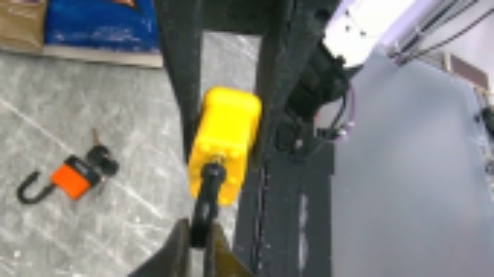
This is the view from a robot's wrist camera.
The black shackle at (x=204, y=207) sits 132 mm from the camera.
